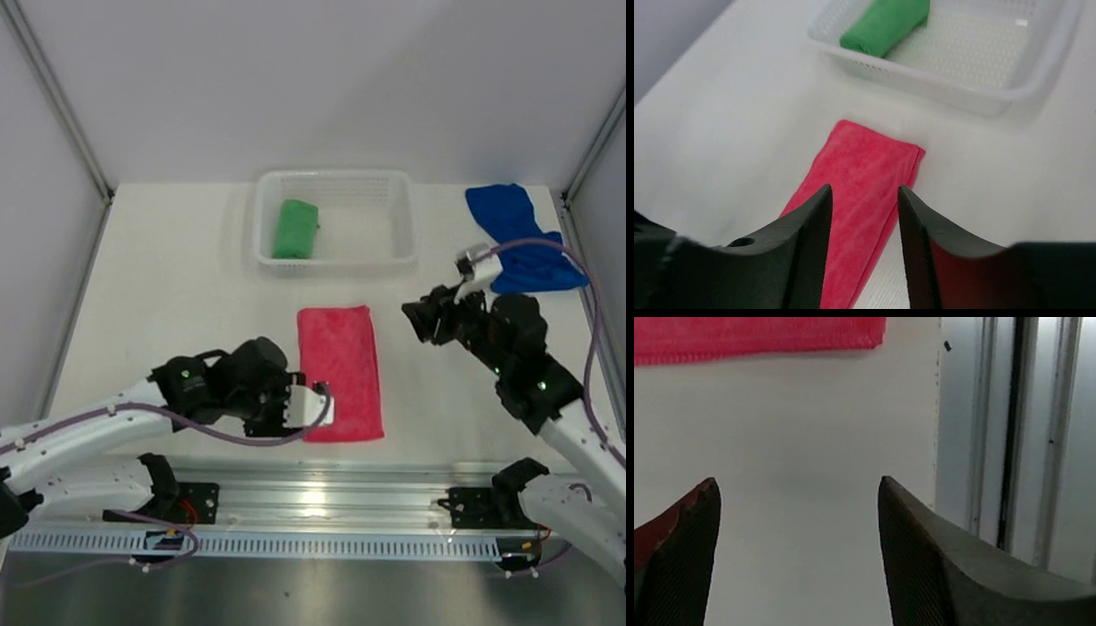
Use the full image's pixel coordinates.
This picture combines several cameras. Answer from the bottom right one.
How far must the end effector move forward until its tips are level with the ribbed aluminium rail located at (1049, 375)? 8.6 cm
Where does the ribbed aluminium rail located at (1049, 375) sit, left or right, with respect to the gripper? right
